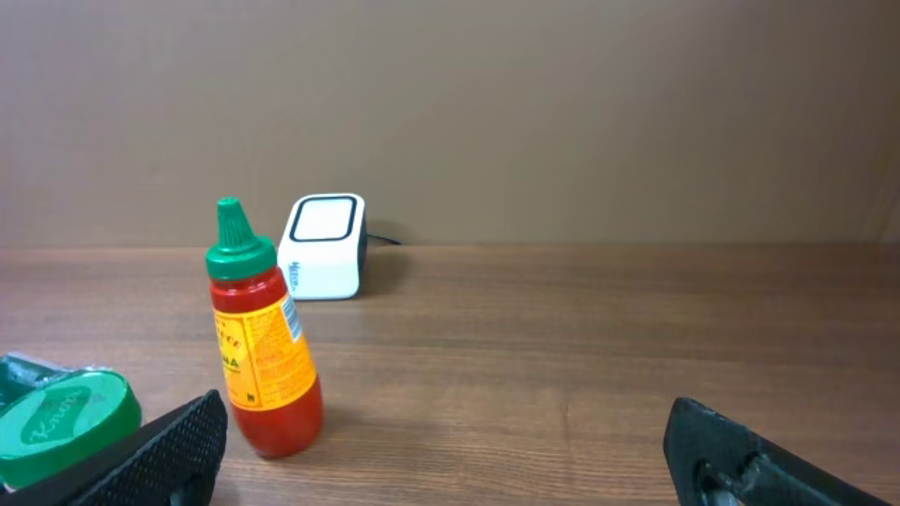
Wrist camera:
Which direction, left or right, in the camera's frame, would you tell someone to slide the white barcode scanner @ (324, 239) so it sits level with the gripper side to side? Right.
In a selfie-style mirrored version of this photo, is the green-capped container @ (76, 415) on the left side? No.
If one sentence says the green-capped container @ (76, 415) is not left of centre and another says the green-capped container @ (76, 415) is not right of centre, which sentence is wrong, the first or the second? The first.
